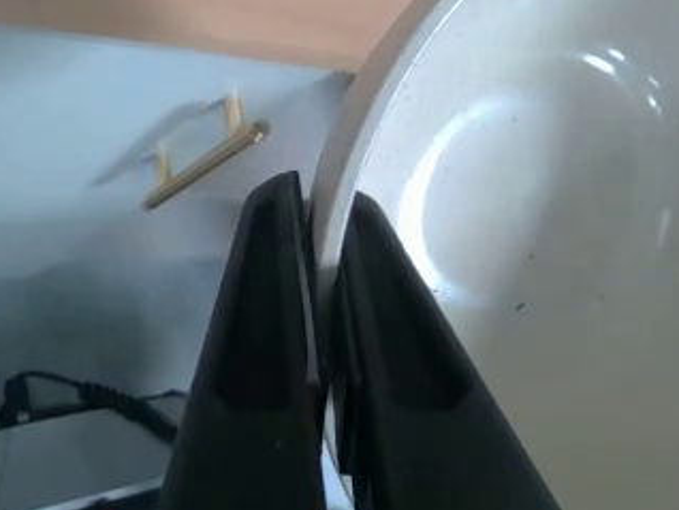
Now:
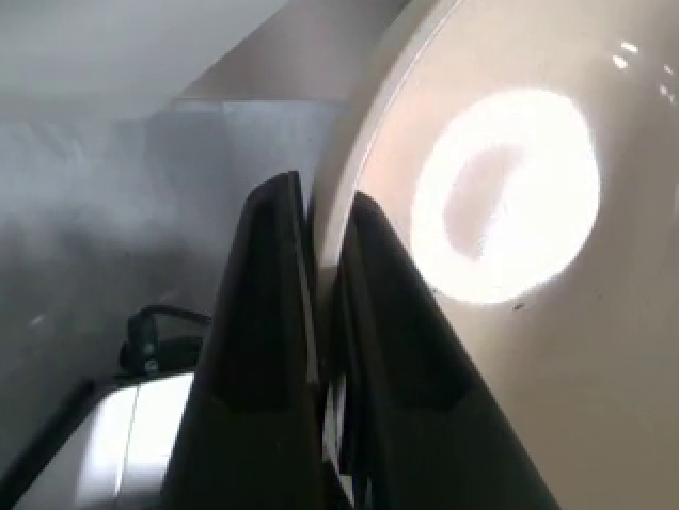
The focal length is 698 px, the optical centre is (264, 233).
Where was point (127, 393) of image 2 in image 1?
[0, 438]
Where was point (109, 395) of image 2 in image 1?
out of view
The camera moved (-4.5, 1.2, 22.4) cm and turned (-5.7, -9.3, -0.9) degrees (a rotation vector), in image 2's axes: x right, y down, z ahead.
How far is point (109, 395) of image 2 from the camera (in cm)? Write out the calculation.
Match in image 1: out of view, so can't triangulate
Depth by eye ~ 49.4 cm
